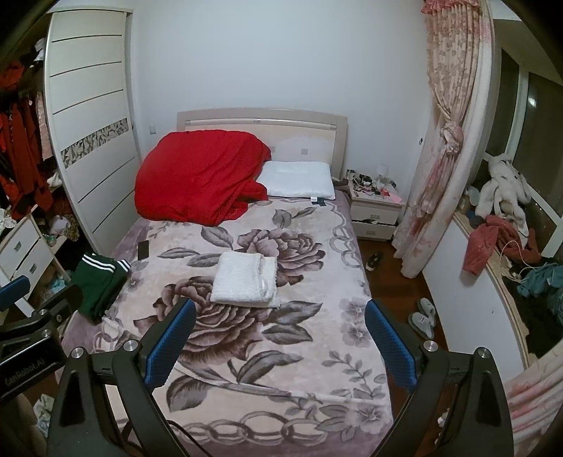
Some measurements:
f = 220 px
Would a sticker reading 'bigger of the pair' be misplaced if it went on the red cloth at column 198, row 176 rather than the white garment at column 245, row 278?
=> No
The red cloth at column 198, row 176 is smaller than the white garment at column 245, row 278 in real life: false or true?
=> False
